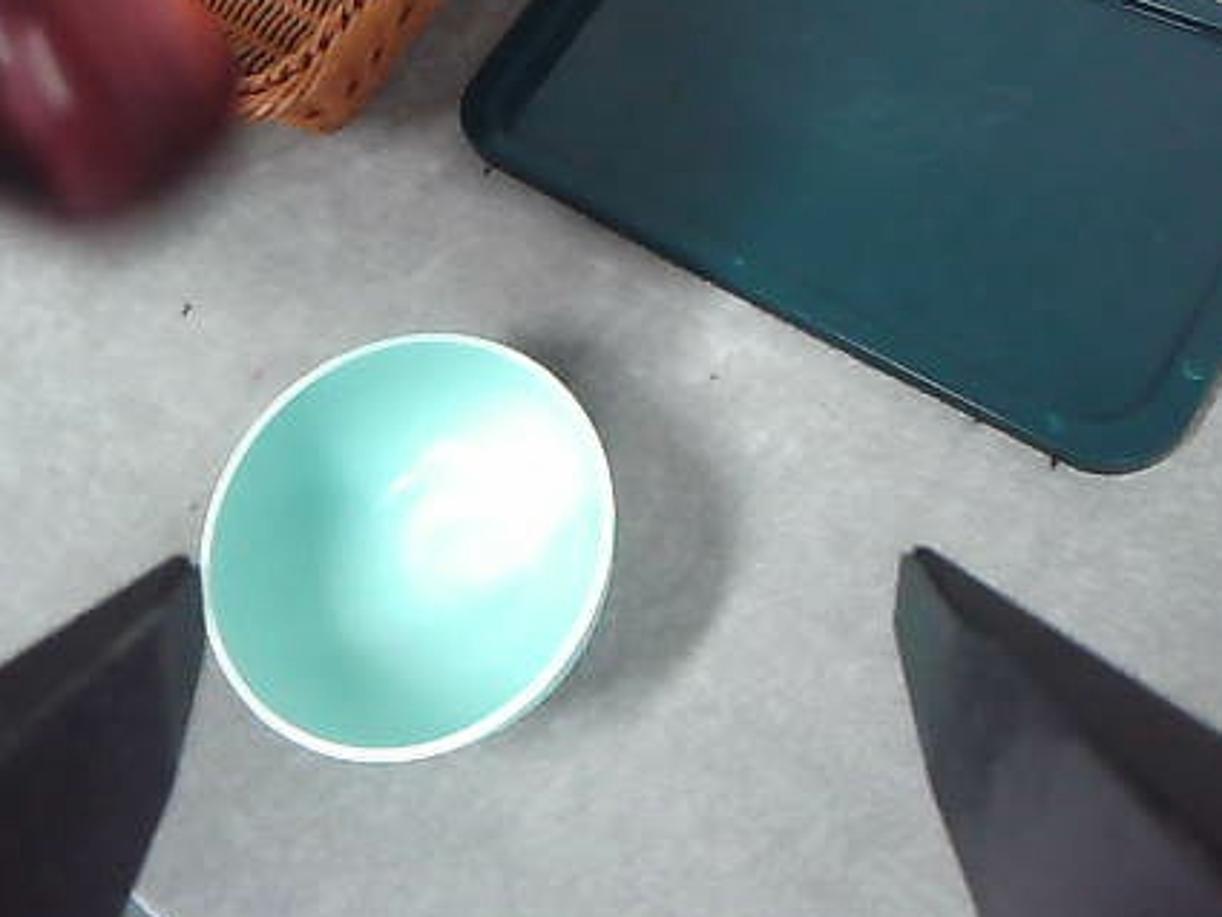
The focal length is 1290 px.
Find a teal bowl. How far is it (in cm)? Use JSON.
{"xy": [409, 544], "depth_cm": 41.2}
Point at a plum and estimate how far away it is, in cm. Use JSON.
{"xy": [79, 58], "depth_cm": 22.4}
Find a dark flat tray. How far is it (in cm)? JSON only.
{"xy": [933, 145], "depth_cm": 43.0}
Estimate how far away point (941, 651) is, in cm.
10.8
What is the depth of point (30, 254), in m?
0.508
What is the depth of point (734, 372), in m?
0.415
